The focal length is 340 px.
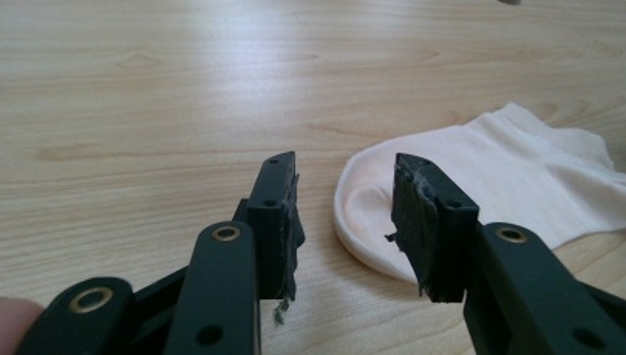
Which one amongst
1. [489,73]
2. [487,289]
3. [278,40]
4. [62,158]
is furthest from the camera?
[489,73]

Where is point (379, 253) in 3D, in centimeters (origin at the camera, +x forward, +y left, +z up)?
(13.0, -2.6, -3.0)

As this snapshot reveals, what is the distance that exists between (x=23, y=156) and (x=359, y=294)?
0.464 ft

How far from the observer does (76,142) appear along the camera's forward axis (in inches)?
5.47

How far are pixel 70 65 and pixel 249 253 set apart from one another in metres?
0.160

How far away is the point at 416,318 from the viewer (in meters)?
0.128

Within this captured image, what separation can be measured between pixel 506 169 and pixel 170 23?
0.212 metres

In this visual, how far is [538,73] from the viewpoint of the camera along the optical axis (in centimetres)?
26.6

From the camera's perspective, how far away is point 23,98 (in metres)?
0.146

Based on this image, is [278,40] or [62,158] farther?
[278,40]

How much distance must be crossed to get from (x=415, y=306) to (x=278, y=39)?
0.172 metres

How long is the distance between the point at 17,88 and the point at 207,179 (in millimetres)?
96

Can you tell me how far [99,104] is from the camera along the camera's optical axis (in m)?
0.153

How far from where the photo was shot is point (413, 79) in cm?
22.1

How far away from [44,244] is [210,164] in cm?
6.5

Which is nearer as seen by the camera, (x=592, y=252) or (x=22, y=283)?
(x=22, y=283)

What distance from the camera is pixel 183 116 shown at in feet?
0.523

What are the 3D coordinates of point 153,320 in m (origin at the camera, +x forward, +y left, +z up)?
(0.064, 0.031, -0.027)

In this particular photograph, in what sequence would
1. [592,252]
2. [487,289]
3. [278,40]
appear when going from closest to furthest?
[487,289] → [592,252] → [278,40]

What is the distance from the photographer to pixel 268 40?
0.687 feet

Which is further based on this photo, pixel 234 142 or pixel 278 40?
pixel 278 40

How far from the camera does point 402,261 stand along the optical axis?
0.431 ft

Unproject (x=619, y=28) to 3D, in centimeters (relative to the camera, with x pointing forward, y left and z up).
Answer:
(36.7, -33.6, 16.4)
